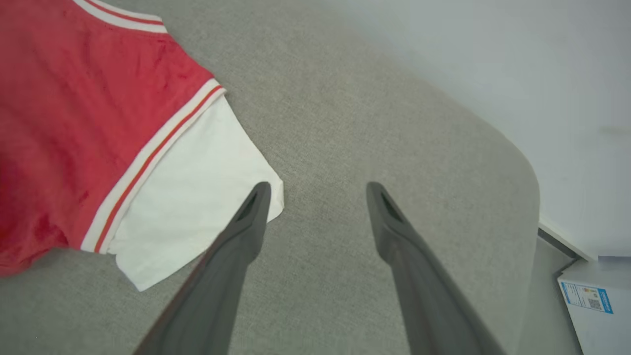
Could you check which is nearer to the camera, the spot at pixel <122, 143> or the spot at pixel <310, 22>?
The spot at pixel <122, 143> sits closer.
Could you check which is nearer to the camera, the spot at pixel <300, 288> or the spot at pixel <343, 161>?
The spot at pixel <300, 288> sits closer.
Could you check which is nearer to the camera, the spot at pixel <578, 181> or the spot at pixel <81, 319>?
The spot at pixel <81, 319> sits closer.
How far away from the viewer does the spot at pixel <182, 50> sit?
The depth is 0.226 m.
